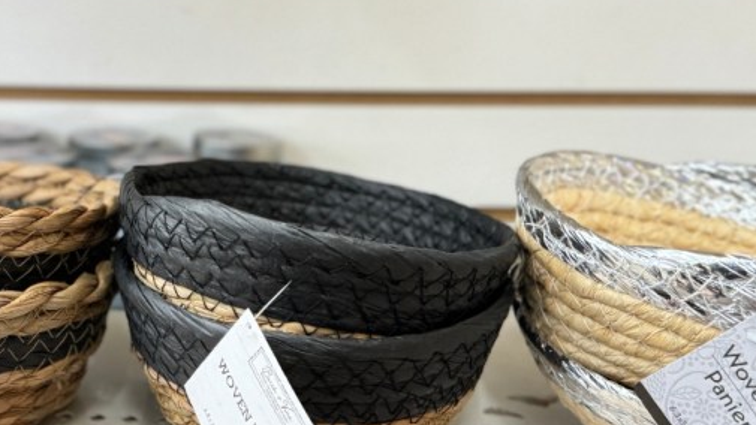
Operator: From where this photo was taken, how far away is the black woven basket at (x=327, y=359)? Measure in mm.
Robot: 319 mm
